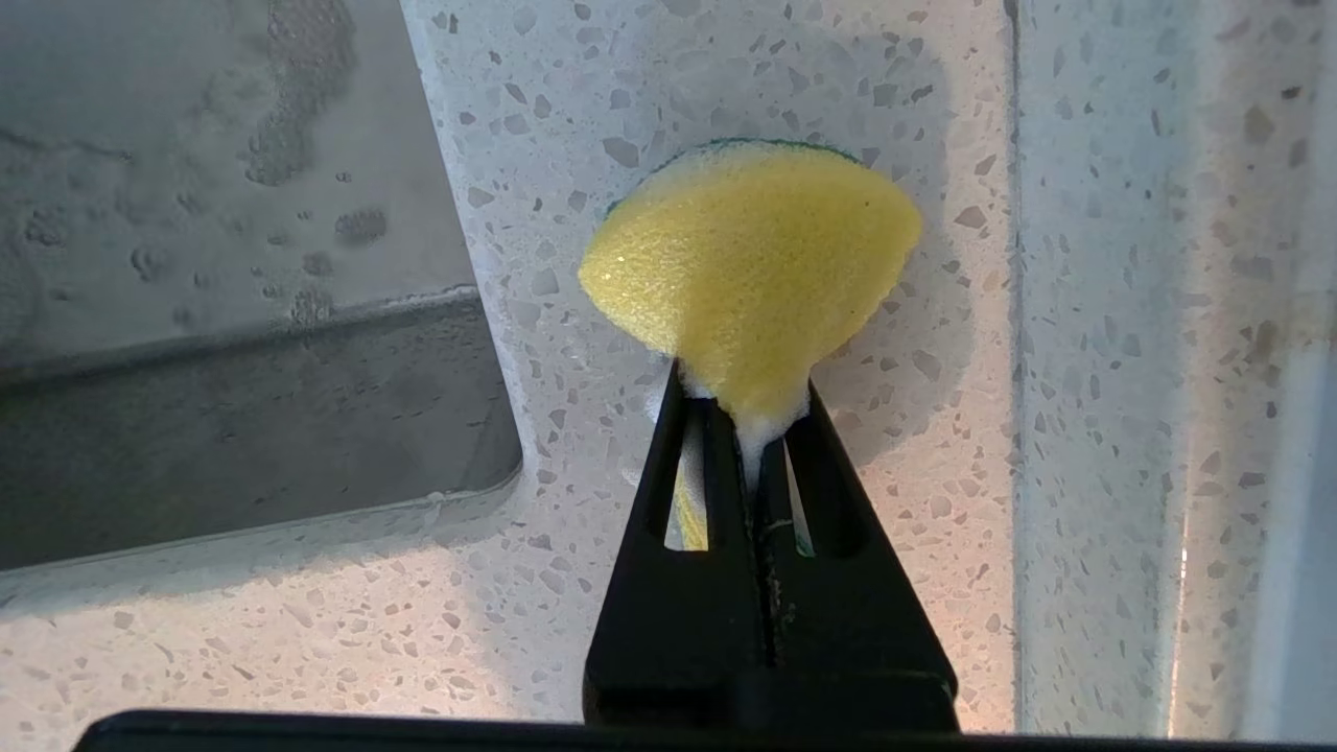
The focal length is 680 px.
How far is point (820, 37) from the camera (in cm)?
10.9
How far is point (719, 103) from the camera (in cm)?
11.2
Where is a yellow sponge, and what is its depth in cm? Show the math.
Location: (753, 260)
Edge pixels: (671, 356), (832, 151)
Size in pixels = √((832 - 671)² + (356 - 151)²) = 261 px
Real size ≈ 3.9 cm
Depth = focal length × real size / size in pixels = 680 × 3.9 / 261 = 10.2 cm
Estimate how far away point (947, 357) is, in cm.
13.0
